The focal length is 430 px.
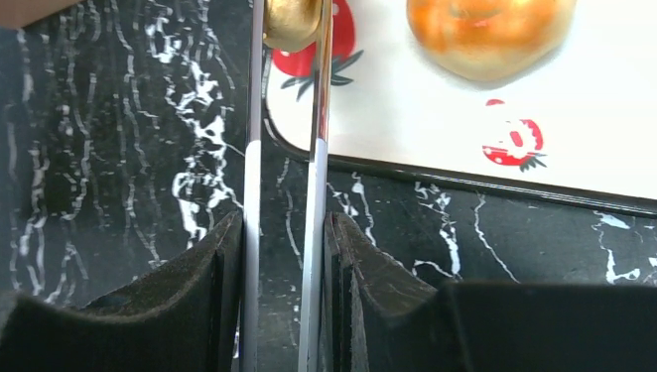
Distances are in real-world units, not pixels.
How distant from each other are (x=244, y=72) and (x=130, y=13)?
139 millimetres

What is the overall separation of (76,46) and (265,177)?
0.809ft

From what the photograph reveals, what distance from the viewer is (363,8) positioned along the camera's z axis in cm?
27.2

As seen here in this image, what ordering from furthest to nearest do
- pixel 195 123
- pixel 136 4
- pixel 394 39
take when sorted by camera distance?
pixel 136 4
pixel 195 123
pixel 394 39

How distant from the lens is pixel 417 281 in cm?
8.6

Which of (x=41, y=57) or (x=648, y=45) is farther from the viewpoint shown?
(x=41, y=57)

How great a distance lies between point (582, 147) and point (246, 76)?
21.7cm

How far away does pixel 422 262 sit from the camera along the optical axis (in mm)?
260

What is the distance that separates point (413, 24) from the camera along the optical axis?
0.755 ft

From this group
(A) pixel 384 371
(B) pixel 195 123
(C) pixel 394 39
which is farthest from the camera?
(B) pixel 195 123

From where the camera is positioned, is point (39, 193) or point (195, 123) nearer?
point (195, 123)

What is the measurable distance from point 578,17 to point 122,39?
1.127 feet

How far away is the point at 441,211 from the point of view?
255 mm

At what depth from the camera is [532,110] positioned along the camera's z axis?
0.233 m

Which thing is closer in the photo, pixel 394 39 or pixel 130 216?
pixel 394 39

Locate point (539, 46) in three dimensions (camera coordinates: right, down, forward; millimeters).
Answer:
(100, -67, 207)

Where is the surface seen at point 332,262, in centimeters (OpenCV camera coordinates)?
(0.1, 2.1, 11.9)

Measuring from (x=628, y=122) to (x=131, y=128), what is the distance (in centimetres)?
34.8

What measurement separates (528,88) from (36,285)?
1.505 ft

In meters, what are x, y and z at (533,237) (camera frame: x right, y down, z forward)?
(0.110, 0.028, 0.236)

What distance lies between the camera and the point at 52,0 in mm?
382

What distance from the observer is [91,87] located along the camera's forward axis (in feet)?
1.251

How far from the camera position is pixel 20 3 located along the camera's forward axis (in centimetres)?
37.9
